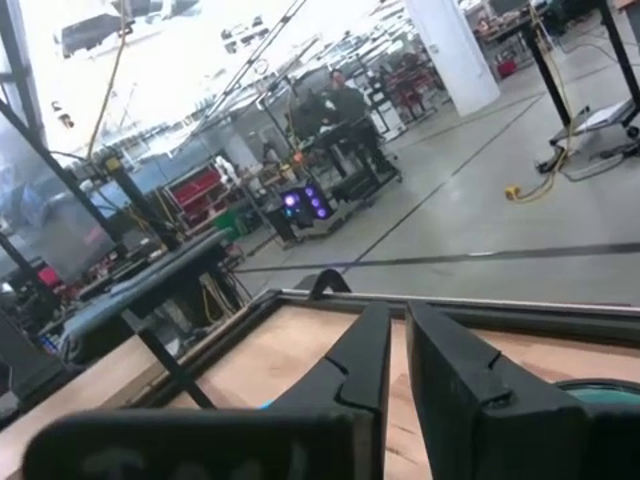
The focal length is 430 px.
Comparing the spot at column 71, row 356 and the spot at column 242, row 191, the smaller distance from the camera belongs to the spot at column 71, row 356.
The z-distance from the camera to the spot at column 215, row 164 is 16.4 ft.
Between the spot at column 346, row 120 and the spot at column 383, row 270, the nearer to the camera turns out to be the spot at column 383, row 270.
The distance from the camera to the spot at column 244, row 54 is 16.3 ft.
